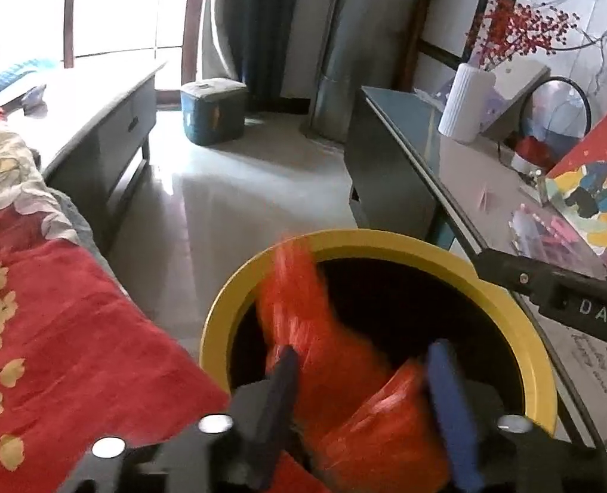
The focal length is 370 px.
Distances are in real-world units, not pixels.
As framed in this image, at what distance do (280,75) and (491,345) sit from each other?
1.843 m

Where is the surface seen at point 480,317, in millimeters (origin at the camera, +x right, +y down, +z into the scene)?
(164, 65, 309)

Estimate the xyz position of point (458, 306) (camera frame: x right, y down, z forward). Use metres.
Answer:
(0.148, 0.057, 0.327)

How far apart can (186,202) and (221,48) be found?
2.795 ft

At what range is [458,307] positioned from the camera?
1.075 feet

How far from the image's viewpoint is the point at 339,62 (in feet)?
4.985

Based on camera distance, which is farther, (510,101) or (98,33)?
(98,33)

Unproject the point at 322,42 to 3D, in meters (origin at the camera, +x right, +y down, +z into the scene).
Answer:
(0.055, -0.960, 1.546)

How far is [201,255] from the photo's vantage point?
1067mm

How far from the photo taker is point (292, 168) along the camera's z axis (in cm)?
150.5

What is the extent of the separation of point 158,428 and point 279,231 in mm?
1065

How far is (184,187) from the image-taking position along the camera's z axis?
1.329m

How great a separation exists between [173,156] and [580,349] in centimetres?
156.9

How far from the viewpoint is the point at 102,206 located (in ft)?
3.045

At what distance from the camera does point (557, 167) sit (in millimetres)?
656

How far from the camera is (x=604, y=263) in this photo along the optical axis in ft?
1.653

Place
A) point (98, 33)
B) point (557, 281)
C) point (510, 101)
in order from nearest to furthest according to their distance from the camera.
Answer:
1. point (557, 281)
2. point (510, 101)
3. point (98, 33)

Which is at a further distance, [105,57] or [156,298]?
[105,57]

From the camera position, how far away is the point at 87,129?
74.3 cm

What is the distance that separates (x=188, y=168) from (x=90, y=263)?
1.320 m

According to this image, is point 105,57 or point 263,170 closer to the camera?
point 263,170

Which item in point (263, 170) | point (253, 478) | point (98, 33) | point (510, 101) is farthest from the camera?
point (98, 33)

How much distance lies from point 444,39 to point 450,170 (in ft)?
3.267
